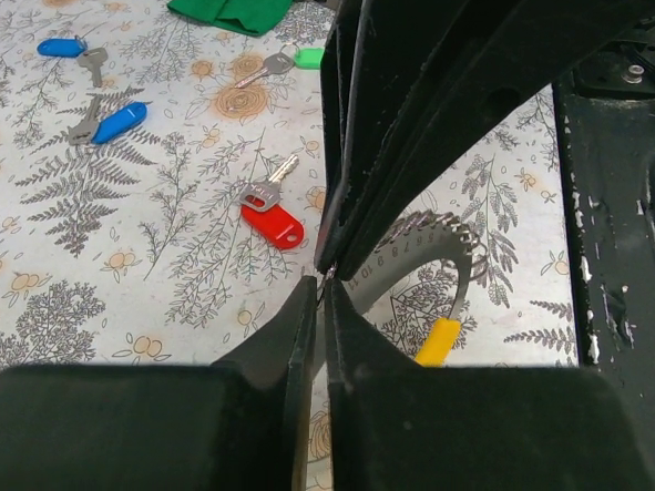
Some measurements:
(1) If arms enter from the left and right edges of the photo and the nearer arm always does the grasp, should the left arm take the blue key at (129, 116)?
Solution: yes
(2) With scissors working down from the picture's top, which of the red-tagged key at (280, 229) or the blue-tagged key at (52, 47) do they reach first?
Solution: the blue-tagged key
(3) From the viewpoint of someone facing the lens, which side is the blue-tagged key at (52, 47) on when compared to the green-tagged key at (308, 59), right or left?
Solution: right
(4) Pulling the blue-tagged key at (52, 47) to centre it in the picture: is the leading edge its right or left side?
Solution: right
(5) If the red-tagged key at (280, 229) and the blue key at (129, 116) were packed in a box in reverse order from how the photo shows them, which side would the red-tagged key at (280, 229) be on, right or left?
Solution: left
